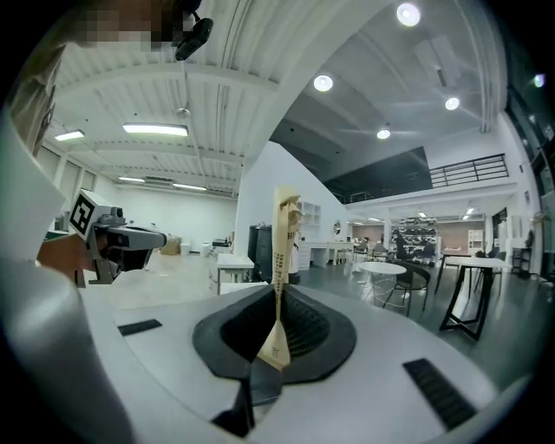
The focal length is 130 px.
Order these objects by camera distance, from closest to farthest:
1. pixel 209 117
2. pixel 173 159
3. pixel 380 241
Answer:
pixel 209 117 < pixel 173 159 < pixel 380 241

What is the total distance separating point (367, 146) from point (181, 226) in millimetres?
9729

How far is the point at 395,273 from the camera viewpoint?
899 millimetres

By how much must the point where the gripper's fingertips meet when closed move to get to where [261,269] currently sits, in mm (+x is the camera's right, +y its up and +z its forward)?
(-314, -765, 2005)

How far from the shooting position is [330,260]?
4.423 meters

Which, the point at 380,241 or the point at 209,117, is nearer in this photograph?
the point at 209,117

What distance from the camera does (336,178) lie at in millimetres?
7996

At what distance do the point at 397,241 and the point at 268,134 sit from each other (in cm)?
526.6

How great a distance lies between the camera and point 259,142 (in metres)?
1.943

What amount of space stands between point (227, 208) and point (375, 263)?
5592 millimetres

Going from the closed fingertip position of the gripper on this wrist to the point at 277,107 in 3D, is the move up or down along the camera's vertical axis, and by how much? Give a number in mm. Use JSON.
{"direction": "up", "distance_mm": 1371}

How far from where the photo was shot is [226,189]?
5.287 metres

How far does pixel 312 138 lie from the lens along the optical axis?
6.358 metres

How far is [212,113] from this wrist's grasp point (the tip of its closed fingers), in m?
2.426

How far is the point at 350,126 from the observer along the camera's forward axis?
513.4cm

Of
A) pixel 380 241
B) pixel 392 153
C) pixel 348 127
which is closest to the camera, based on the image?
pixel 392 153

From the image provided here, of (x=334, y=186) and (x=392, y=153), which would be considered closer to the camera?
(x=392, y=153)

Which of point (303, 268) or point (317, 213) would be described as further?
point (317, 213)

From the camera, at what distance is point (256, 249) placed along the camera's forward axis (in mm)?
2435

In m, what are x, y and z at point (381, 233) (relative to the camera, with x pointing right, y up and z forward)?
(7.509, -0.966, 8.337)

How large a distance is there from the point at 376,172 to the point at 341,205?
4.548 m

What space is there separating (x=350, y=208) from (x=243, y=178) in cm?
625.2

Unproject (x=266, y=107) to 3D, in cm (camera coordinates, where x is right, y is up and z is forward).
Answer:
(-17.1, 139.6, 131.5)

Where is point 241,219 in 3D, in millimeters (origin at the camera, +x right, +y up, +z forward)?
(-732, 18, 2394)

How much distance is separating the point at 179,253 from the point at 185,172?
10.734 ft

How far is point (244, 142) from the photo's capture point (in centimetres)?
230.8

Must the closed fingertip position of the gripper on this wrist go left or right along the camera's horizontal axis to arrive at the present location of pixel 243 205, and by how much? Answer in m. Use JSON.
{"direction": "left", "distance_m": 0.701}
